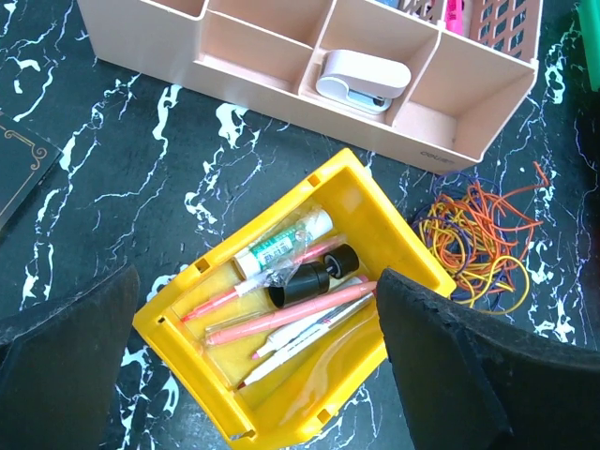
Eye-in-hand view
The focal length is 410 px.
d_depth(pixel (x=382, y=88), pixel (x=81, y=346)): 21.4 centimetres
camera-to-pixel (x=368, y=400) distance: 32.8 centimetres
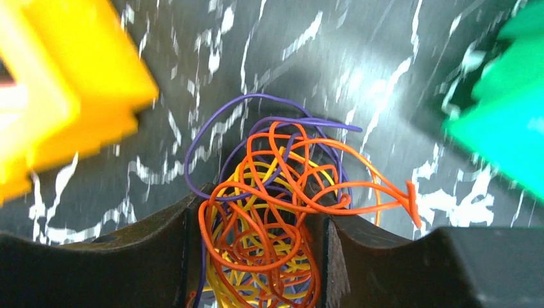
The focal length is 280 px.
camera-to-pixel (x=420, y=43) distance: 13.7 centimetres
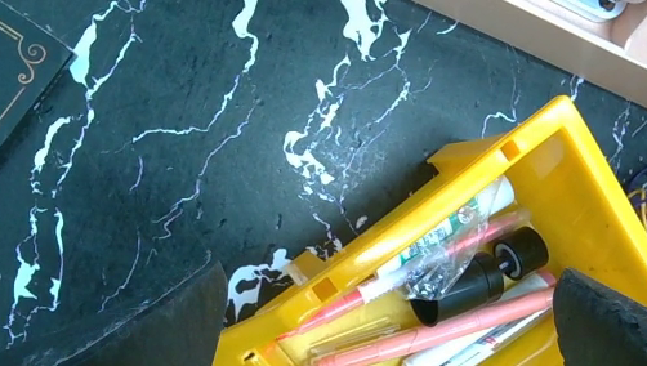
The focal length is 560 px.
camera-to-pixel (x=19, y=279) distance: 25.5 centimetres
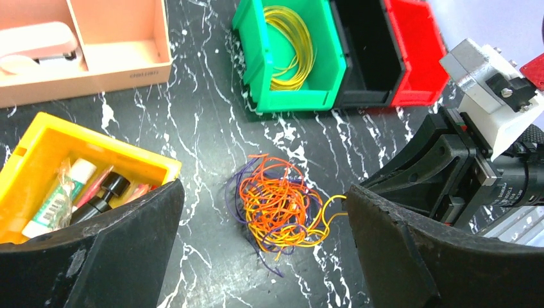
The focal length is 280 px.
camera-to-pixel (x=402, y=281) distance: 8.9 centimetres
